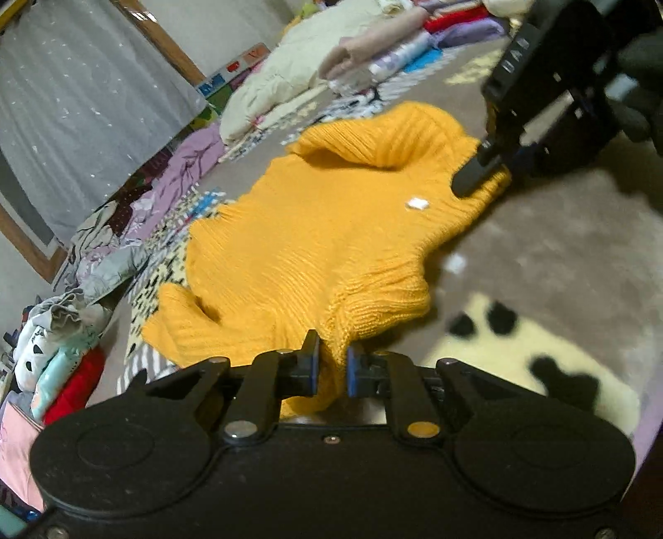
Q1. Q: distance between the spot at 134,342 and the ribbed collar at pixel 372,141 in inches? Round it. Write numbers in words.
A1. seventeen inches

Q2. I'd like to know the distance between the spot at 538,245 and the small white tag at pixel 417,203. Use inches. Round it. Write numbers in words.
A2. three inches

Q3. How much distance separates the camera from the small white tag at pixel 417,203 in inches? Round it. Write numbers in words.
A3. seven inches

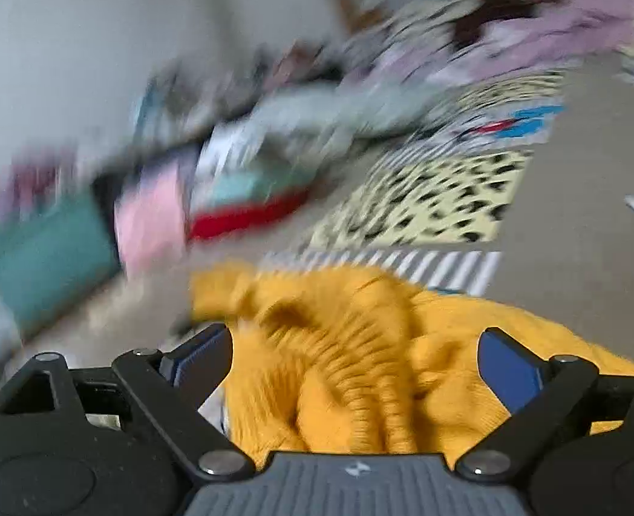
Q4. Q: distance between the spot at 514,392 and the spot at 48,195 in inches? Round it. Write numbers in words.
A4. sixty-two inches

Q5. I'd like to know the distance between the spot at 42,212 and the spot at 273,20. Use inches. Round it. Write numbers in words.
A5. fifty-seven inches

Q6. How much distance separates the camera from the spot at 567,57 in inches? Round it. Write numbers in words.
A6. forty-one inches

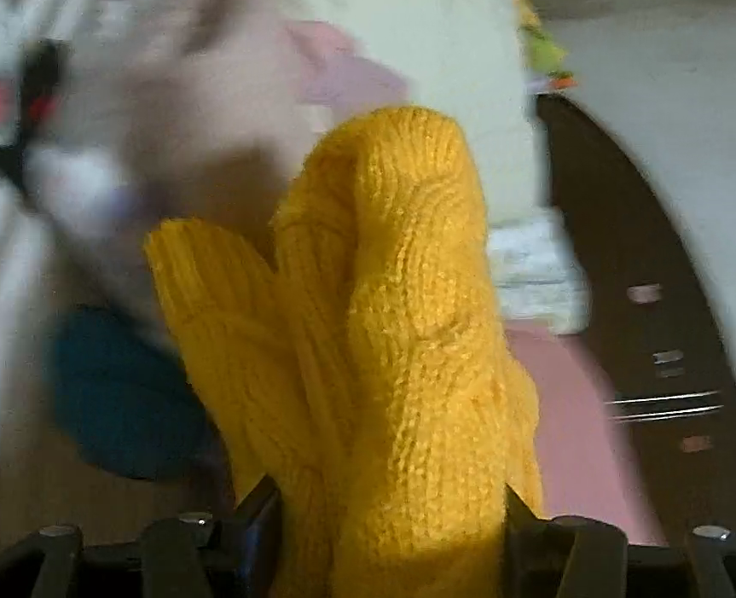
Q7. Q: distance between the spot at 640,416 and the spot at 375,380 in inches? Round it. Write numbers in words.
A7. thirty-four inches

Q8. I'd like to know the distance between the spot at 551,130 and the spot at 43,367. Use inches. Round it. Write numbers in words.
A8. forty-six inches

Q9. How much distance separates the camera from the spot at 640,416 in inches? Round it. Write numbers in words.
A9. thirty-four inches

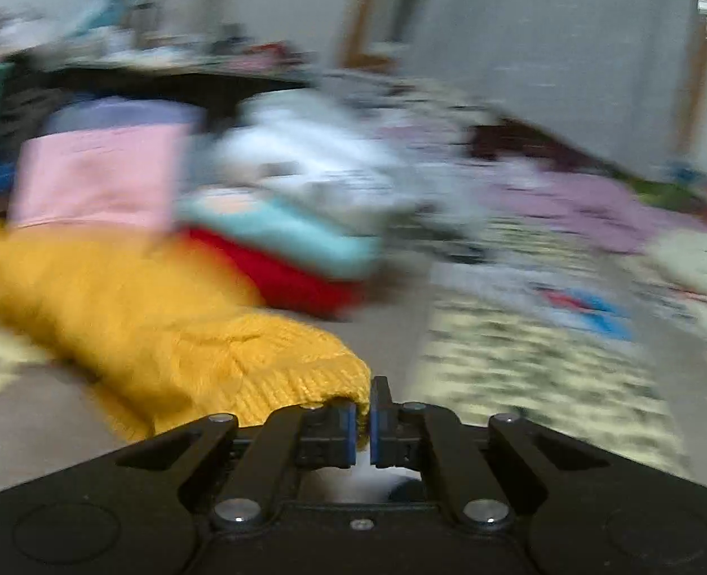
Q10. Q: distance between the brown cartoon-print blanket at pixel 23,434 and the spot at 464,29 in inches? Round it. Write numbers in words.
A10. sixty-seven inches

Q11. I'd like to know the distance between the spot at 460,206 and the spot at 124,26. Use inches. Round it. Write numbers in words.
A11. forty-nine inches

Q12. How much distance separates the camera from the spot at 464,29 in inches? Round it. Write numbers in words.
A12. fifty-three inches

